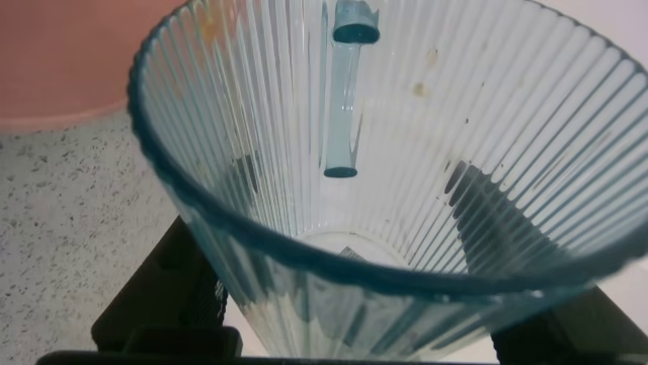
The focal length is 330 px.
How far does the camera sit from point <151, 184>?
The camera is 262 millimeters from point <151, 184>.

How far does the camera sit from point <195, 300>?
The camera is 74 millimeters from point <195, 300>.

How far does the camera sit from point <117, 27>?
The camera is 158 millimeters from point <117, 27>.

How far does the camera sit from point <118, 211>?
The camera is 238 millimeters from point <118, 211>.

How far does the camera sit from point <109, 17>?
The camera is 152 millimeters from point <109, 17>.

